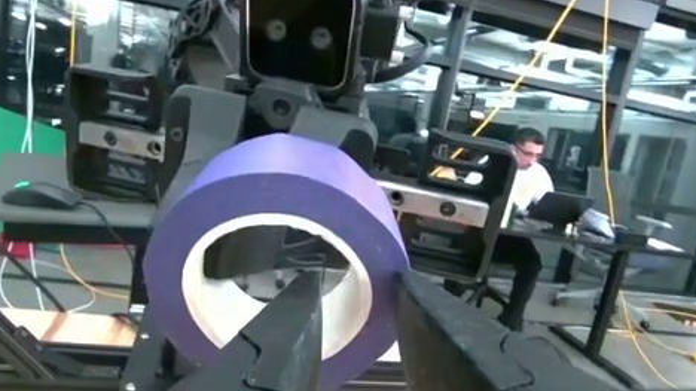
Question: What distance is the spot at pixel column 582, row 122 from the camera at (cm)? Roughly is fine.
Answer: 382 centimetres.

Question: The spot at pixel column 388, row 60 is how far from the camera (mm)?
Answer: 217 millimetres.

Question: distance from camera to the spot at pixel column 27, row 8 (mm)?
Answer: 3063 millimetres.

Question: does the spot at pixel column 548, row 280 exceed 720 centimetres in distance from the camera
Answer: No.

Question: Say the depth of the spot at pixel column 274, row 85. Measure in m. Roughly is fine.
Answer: 0.19 metres.

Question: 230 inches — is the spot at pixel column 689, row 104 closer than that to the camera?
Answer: Yes.

